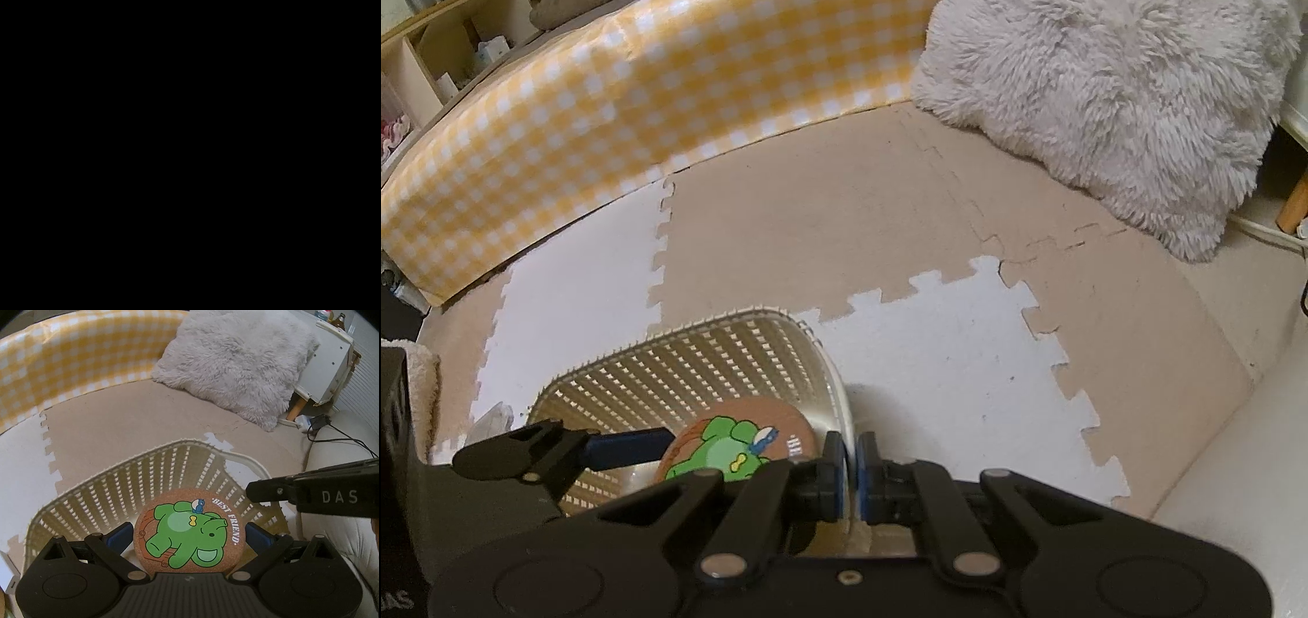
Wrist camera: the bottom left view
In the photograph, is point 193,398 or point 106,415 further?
point 193,398

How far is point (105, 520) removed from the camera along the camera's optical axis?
16.5 centimetres

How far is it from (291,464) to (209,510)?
0.31 metres

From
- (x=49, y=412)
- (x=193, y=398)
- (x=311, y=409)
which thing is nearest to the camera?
(x=49, y=412)

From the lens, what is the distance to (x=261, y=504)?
0.501ft

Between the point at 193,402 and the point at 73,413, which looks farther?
the point at 193,402

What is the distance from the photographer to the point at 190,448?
0.546 feet

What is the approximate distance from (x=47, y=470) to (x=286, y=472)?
0.44m

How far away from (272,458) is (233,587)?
1.124 feet

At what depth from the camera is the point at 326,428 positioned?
37.4cm

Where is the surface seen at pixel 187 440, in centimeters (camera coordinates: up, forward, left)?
(4.0, 16.2, 0.1)

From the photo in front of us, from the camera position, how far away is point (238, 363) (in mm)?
316

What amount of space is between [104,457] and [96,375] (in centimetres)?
25.9

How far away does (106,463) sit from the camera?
0.804 ft

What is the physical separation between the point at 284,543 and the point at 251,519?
8.5 centimetres

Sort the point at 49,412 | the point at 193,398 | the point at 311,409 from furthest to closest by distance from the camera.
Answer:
the point at 311,409 → the point at 193,398 → the point at 49,412

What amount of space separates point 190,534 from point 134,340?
443mm

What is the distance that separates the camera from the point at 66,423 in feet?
0.91

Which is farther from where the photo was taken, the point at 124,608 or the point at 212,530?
the point at 212,530

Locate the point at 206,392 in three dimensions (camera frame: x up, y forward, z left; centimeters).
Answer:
(22.1, 38.8, -4.3)

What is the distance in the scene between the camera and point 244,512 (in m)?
0.17

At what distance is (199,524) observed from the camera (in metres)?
0.13

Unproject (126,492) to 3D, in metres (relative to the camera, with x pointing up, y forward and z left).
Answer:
(-0.009, 0.158, 0.058)
